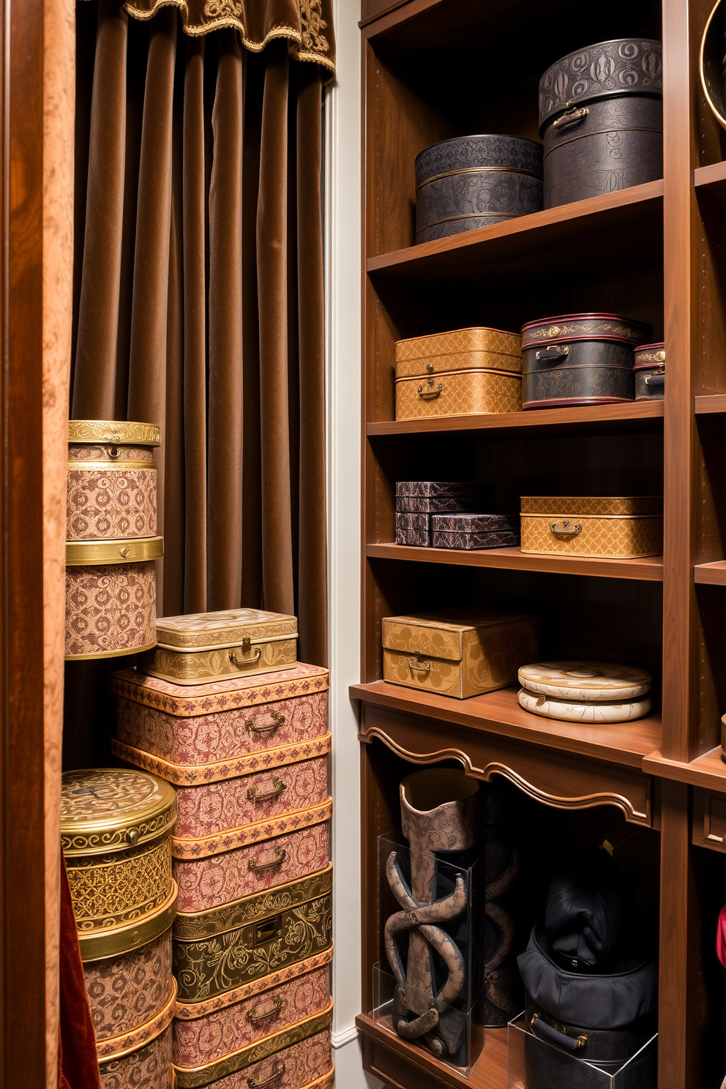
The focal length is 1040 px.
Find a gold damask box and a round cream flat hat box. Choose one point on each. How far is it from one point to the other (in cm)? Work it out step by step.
Gold damask box: pixel (221, 646), depth ~ 231.0 cm
Round cream flat hat box: pixel (583, 708), depth ~ 228.1 cm
Offset in the image plane ~ 80.9 cm
Depth offset = 231.0 - 228.1 = 2.9 cm
Distance = sqrt(offset in the image plane**2 + depth offset**2) = sqrt(80.9**2 + 2.9**2) = 81.0 cm
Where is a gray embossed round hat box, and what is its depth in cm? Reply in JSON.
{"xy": [601, 118], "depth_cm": 219.4}
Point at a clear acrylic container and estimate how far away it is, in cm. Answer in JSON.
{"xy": [456, 931], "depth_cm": 246.5}
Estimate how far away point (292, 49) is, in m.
2.571
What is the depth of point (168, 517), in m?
2.521
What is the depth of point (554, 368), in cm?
231.0
